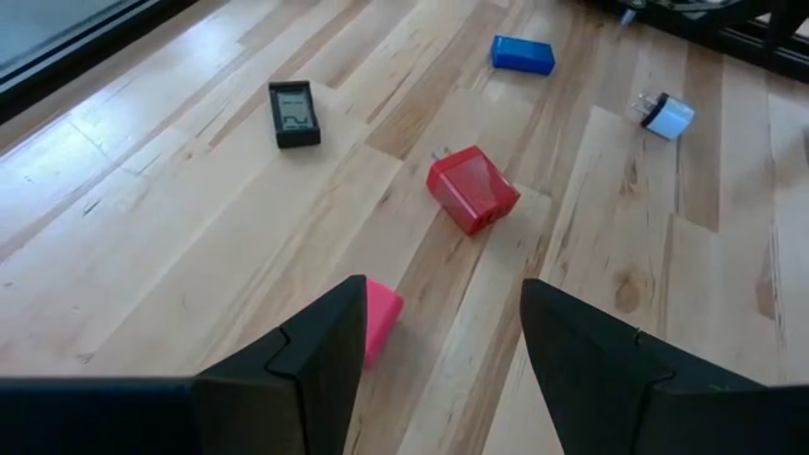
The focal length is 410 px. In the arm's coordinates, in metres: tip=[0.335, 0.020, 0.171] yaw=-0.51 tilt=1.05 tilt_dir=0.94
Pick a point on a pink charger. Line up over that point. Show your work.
Pink charger: at (386, 302)
Going straight down, the gripper lands at: (372, 438)
Offset right in the picture ≈ 0.000 m
Offset up in the picture ≈ 0.064 m
Picture right, in the arm's axes = (cos(yaw), sin(yaw)) = (cos(-0.51), sin(-0.51)) = (0.873, -0.488)
Picture up, in the arm's axes = (-sin(yaw), cos(yaw)) = (0.488, 0.873)
Move = offset right · picture right + offset up · picture up = 0.000 · (0.873, -0.488) + 0.064 · (0.488, 0.873) = (0.031, 0.056) m
Goal = tip + move = (0.335, 0.020) + (0.031, 0.056) = (0.366, 0.076) m
Length of the move = √(0.031² + 0.056²) = 0.064 m
Already lined up (within 0.02 m)? 0.064 ≥ 0.02, so no
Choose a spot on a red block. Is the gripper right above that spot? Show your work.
Red block: at (475, 195)
Going straight down, the gripper lands at: (372, 438)
Offset right in the picture ≈ 0.062 m
Offset up in the picture ≈ 0.156 m
Picture right, in the arm's axes = (cos(yaw), sin(yaw)) = (cos(-0.51), sin(-0.51)) = (0.873, -0.488)
Picture up, in the arm's axes = (-sin(yaw), cos(yaw)) = (0.488, 0.873)
Move = offset right · picture right + offset up · picture up = 0.062 · (0.873, -0.488) + 0.156 · (0.488, 0.873) = (0.130, 0.106) m
Goal = tip + move = (0.335, 0.020) + (0.130, 0.106) = (0.465, 0.126) m
Length of the move = √(0.130² + 0.106²) = 0.168 m
Lined up (within 0.02 m)? 0.168 ≥ 0.02, so no
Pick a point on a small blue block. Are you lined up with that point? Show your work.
Small blue block: at (518, 54)
Going straight down, the gripper lands at: (372, 438)
Offset right in the picture ≈ 0.125 m
Offset up in the picture ≈ 0.351 m
Picture right, in the arm's axes = (cos(yaw), sin(yaw)) = (cos(-0.51), sin(-0.51)) = (0.873, -0.488)
Picture up, in the arm's axes = (-sin(yaw), cos(yaw)) = (0.488, 0.873)
Move = offset right · picture right + offset up · picture up = 0.125 · (0.873, -0.488) + 0.351 · (0.488, 0.873) = (0.280, 0.245) m
Goal = tip + move = (0.335, 0.020) + (0.280, 0.245) = (0.615, 0.265) m
Length of the move = √(0.280² + 0.245²) = 0.372 m
Lined up (within 0.02 m)? 0.372 ≥ 0.02, so no
